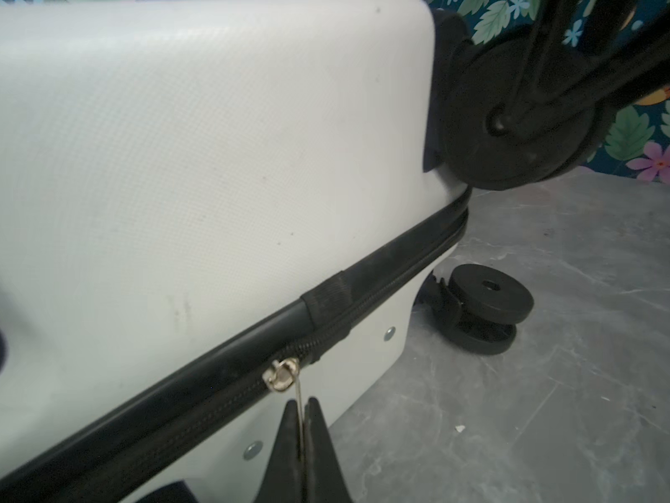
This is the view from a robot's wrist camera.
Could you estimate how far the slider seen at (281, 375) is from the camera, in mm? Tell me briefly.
98 mm or so.
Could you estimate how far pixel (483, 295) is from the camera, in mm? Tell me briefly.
220 mm or so.
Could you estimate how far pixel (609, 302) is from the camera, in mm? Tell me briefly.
270 mm or so.
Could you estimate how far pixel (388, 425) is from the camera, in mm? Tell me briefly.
197 mm or so.
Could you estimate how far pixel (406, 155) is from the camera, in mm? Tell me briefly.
127 mm or so.
